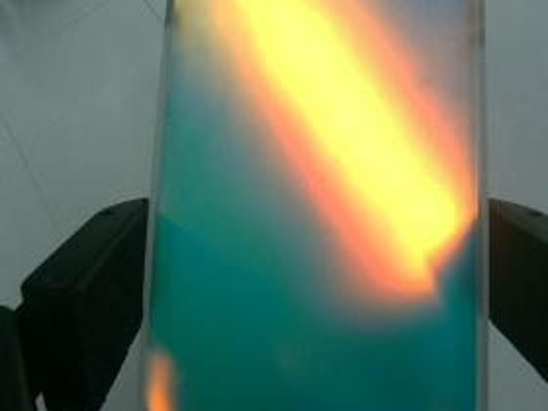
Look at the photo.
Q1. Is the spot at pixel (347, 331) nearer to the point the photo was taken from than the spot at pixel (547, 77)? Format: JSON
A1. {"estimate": true}

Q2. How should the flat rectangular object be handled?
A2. Hold it gently by its two long edges and avoid squeezing hard or dropping it.

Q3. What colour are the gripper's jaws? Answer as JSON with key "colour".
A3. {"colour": "black"}

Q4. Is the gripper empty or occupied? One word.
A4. Occupied

